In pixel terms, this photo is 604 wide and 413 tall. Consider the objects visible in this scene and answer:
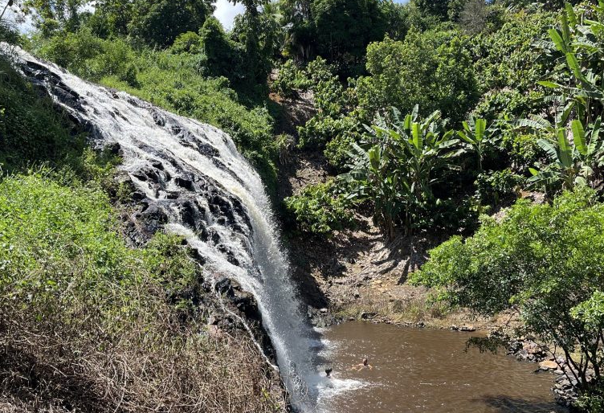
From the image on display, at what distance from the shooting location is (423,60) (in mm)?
24238

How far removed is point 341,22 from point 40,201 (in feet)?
87.8

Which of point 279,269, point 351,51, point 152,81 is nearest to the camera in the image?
point 279,269

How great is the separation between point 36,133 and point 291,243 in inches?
421

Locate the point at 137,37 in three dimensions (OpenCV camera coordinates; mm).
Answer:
(-9241, -9501, 31138)

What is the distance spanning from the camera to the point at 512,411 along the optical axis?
1082cm

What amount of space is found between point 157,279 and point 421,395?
6646 mm

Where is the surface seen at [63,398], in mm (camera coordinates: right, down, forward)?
(-2101, 1690, 4773)

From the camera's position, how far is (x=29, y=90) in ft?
44.8

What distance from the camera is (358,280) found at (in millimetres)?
19922

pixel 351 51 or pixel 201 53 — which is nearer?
pixel 201 53

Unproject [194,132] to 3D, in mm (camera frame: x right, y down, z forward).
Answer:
(-3303, -2283, 17073)

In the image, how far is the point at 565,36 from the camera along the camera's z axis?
1936 centimetres

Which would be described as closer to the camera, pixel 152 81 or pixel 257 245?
pixel 257 245

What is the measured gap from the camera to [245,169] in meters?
18.6

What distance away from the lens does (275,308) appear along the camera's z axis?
41.4ft

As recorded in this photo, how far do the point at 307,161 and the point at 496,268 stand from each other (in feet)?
56.6

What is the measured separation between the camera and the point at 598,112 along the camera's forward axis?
19034 mm

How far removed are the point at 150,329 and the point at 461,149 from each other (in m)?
17.9

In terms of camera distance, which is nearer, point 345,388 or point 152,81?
point 345,388

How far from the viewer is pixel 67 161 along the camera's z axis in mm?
11722

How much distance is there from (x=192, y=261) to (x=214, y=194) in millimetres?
4033

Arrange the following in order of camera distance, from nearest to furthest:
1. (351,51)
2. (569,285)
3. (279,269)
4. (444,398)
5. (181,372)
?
(181,372), (569,285), (444,398), (279,269), (351,51)
